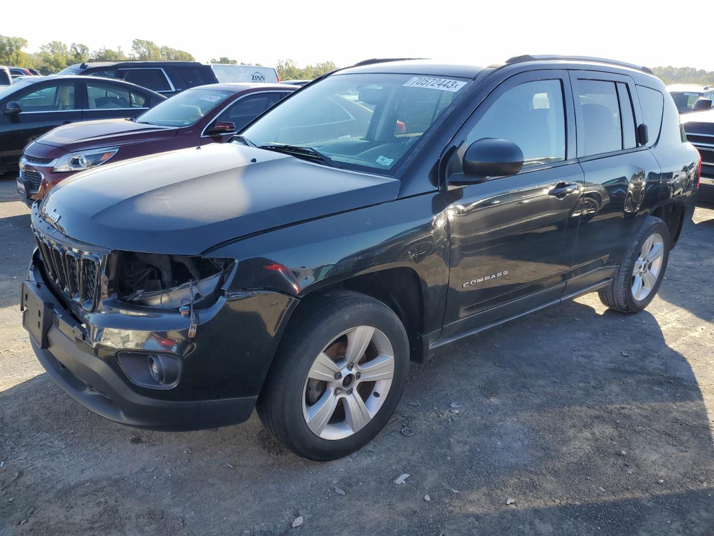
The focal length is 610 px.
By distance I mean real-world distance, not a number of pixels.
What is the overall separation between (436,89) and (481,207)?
751 mm

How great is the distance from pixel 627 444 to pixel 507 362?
1.02 metres

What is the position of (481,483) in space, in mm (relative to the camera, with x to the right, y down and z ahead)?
(582, 1010, 2861)

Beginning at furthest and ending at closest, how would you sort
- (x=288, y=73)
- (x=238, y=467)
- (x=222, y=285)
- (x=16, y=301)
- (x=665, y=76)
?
1. (x=665, y=76)
2. (x=288, y=73)
3. (x=16, y=301)
4. (x=238, y=467)
5. (x=222, y=285)

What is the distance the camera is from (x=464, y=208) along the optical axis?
10.4ft

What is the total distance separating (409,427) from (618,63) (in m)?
3.15

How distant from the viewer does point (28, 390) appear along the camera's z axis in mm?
3467

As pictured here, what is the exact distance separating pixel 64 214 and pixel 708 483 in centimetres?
326

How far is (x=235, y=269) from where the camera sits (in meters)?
2.41

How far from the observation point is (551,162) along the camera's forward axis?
371cm

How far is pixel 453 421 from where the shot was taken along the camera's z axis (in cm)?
338

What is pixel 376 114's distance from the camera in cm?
364

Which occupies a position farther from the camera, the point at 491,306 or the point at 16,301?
the point at 16,301

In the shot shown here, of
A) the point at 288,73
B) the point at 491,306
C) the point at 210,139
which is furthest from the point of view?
the point at 288,73

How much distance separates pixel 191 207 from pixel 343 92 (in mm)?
1715

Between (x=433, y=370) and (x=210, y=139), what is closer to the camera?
(x=433, y=370)

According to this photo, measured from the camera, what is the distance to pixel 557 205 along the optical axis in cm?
368

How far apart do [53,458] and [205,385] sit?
1039 mm

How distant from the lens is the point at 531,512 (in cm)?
268

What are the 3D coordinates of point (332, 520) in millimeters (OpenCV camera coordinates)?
(-106, 1073, 2596)

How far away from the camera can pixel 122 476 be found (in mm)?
2822

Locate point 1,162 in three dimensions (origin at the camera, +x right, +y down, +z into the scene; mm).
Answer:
(-5343, -1591, 9188)

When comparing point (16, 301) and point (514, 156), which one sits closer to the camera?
point (514, 156)
